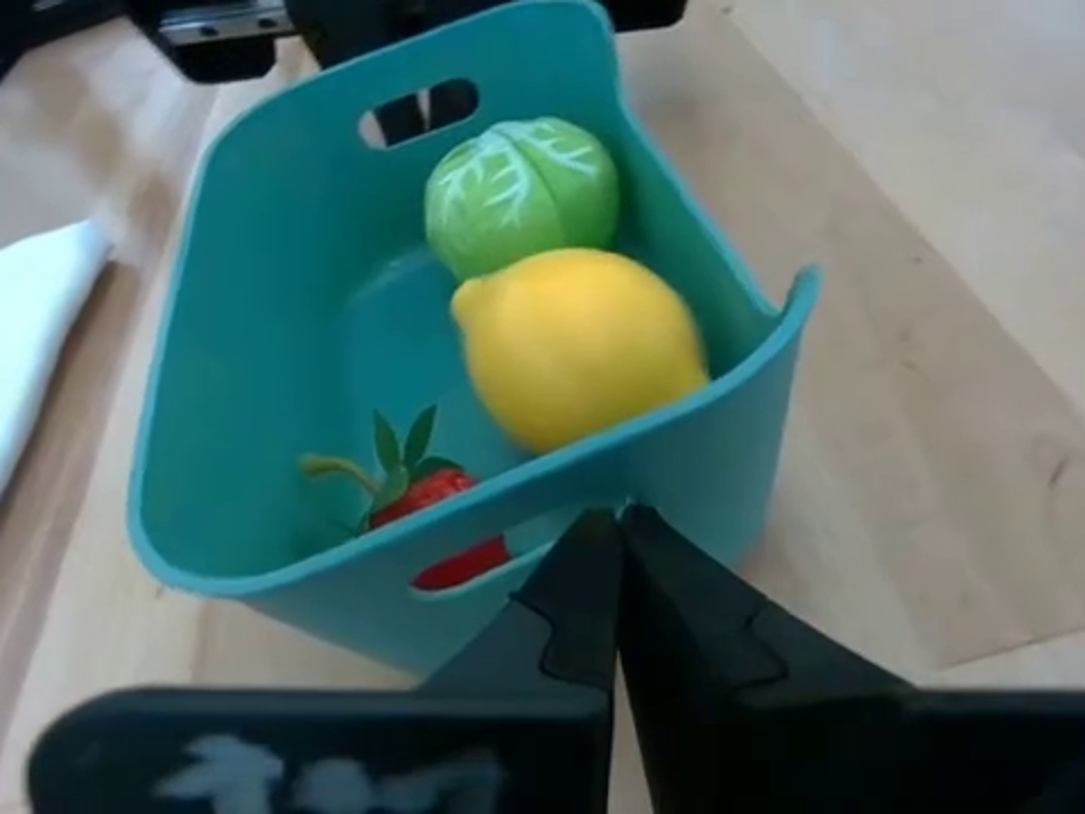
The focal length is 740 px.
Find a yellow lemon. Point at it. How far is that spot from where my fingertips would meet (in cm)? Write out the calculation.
Where the fingertips would meet: at (617, 533), depth ≈ 10.9 cm
Yellow lemon: at (577, 326), depth ≈ 14.0 cm
Ahead = object depth - fingertip depth = 14.0 - 10.9 = 3.1 cm
Right of the fingertips ≈ -0.5 cm
Down from the fingertips ≈ -3.4 cm
Straight-line distance = √(ahead² + right² + down²) = √(3.1² + (-0.5)² + (-3.4)²) = 4.6 cm
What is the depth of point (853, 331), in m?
0.174
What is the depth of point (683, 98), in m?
0.263
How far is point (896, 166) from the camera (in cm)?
20.9
